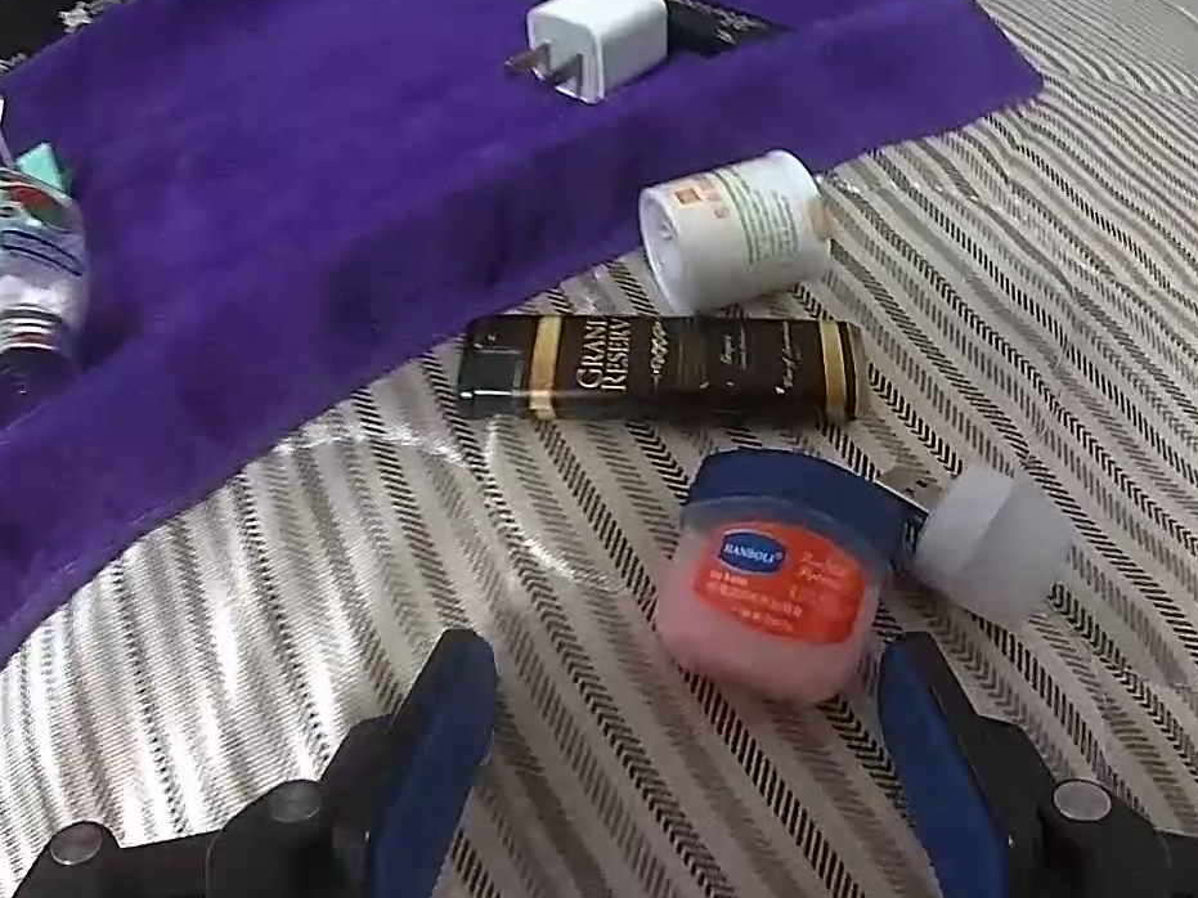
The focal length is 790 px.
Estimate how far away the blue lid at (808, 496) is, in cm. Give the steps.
True size ≈ 3.8 cm
Edges: (701, 465), (918, 528)
Apparent size = √((918 − 701)² + (528 − 465)²) = 226 px
Distance = focal length × true size ÷ apparent size = 790 × 3.8 ÷ 226 = 13.3 cm
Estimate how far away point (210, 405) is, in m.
0.129
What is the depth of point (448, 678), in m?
0.099
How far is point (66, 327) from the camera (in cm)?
14.3
